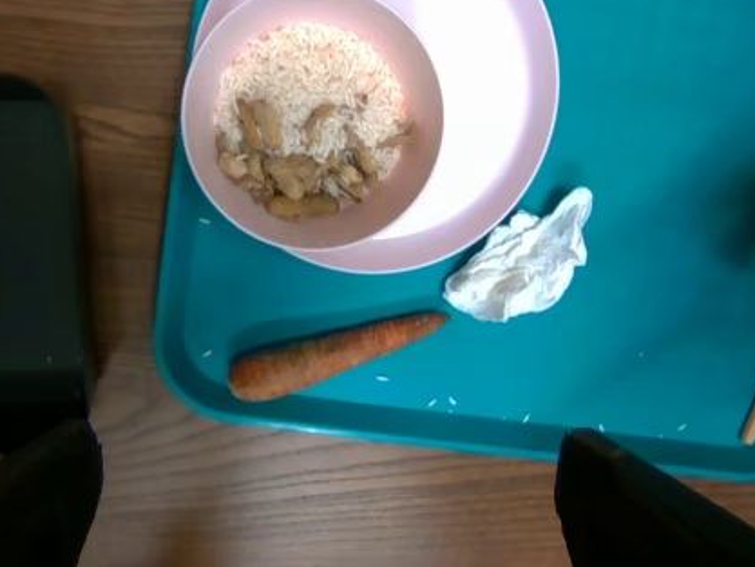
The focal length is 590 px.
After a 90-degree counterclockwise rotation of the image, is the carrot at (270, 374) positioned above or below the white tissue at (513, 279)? below
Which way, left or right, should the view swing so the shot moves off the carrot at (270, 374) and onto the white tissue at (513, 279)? right
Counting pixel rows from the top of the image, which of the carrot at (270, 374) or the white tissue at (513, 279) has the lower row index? the white tissue
